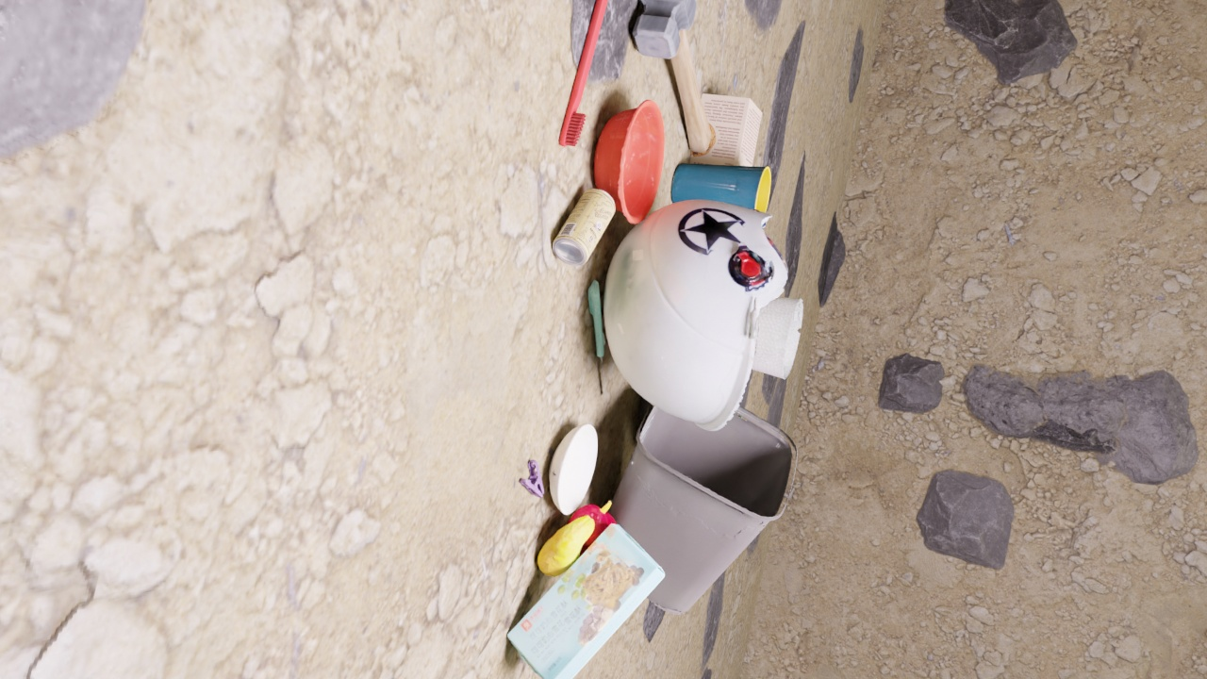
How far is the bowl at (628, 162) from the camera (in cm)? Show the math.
Endpoints: (653, 101), (629, 223)
True span ≈ 13.3 cm
Span in pixels = √((653 - 629)² + (223 - 101)²) = 124 px
Focal length ≈ 870 px
Distance from the camera = focal length × true span / span in pixels = 870 × 13.3 / 124 = 93.3 cm
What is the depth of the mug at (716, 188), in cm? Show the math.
Endpoints: (671, 185), (771, 189)
True span ≈ 13.6 cm
Span in pixels = √((771 - 671)² + (189 - 185)²) = 100 px
Distance from the camera = focal length × true span / span in pixels = 870 × 13.6 / 100 = 118.3 cm
